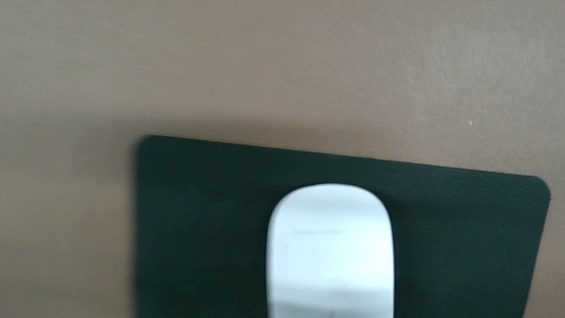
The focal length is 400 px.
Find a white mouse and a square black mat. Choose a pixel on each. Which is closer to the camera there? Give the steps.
White mouse: pixel (330, 281), depth ≈ 18.2 cm
Square black mat: pixel (195, 243), depth ≈ 20.4 cm
Compare the depths: 18.2 < 20.4
Closer to the camera: white mouse
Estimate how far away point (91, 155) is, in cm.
19.7
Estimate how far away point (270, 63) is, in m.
0.184
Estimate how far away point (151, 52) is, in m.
0.186
